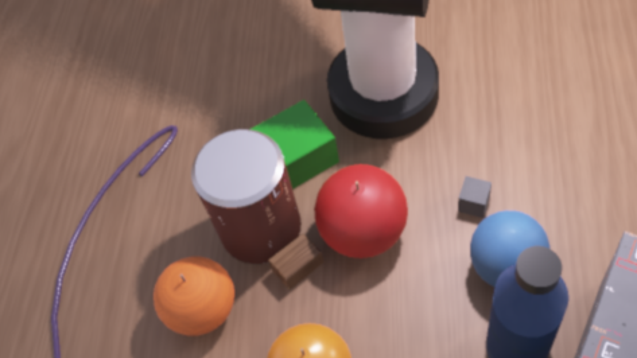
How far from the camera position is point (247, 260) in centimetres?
69.7

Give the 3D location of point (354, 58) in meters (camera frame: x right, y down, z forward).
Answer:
(0.034, -0.109, 0.708)

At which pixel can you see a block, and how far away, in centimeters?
(302, 141), 71.7 centimeters

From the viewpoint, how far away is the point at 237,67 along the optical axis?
2.724 ft

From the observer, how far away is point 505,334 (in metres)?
0.56

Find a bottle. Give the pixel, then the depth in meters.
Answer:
[527,312], 0.525 meters

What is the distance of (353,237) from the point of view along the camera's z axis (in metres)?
0.65

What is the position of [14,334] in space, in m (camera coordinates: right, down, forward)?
(-0.259, 0.133, 0.700)

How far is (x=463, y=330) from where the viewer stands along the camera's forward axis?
64.9cm

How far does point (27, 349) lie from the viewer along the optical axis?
0.69 metres

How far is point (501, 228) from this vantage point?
62.2cm

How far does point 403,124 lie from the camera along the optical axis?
74.0 centimetres
